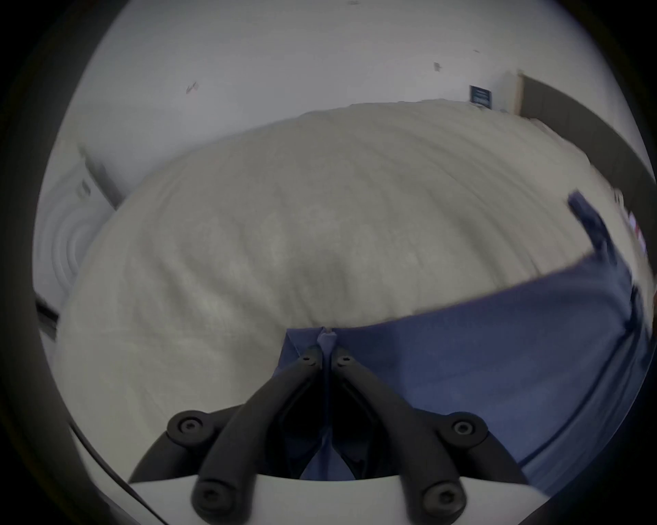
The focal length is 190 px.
<question>The surface at [462, 184] — depth?
A) 47.4 cm
B) 27.8 cm
C) 16.2 cm
D) 81.1 cm</question>
<answer>C</answer>
<question>How far back from the lens is the surface at [438, 107]?
A) 43.6 cm
B) 87.9 cm</question>
<answer>A</answer>
<question>what is distance between the surface at [438, 107] and the surface at [450, 197]
A) 59.5 cm
B) 41.1 cm</question>
<answer>A</answer>
<question>camera to the surface at [450, 197] distance pls
A) 15.1 cm
B) 136.0 cm
C) 31.4 cm
D) 65.4 cm</question>
<answer>A</answer>
<question>How far back from the lens is the surface at [378, 133]?
A) 47.4 cm
B) 26.8 cm</question>
<answer>B</answer>
<question>Estimate the camera's range to the surface at [476, 222].
A) 6.6 cm
B) 13.1 cm</question>
<answer>B</answer>
<question>Which one is farther, camera-wise: the surface at [280, 100] or the surface at [391, 153]?
A) the surface at [391, 153]
B) the surface at [280, 100]</question>
<answer>B</answer>
